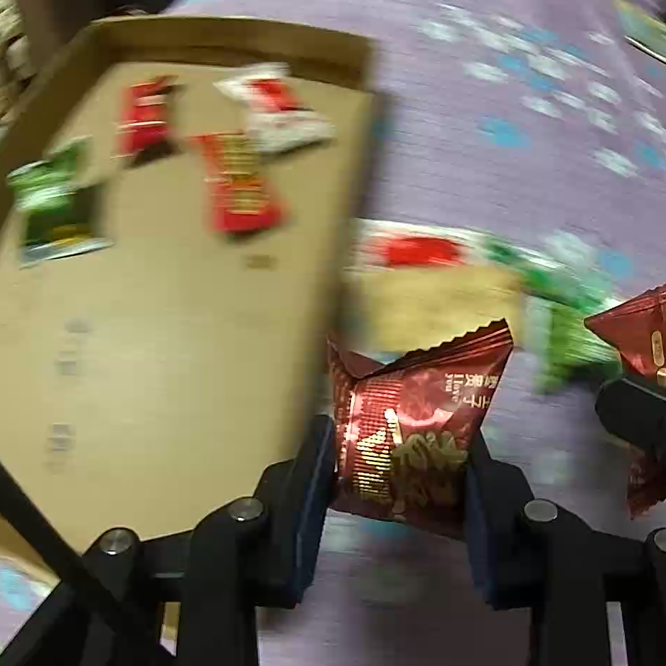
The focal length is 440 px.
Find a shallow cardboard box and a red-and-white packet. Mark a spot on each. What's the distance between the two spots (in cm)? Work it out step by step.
Shallow cardboard box: pixel (136, 382), depth: about 16.8 cm
Red-and-white packet: pixel (408, 416), depth: about 9.7 cm
Difference across the image: about 11.6 cm
Depth difference = 16.8 - 9.7 = 7.1 cm
Straight-line distance = sqrt(difference across the image^2 + depth difference^2) = sqrt(11.6^2 + 7.1^2) = 13.6 cm
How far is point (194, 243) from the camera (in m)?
0.195
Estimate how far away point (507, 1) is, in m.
0.328
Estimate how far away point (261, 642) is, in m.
0.140
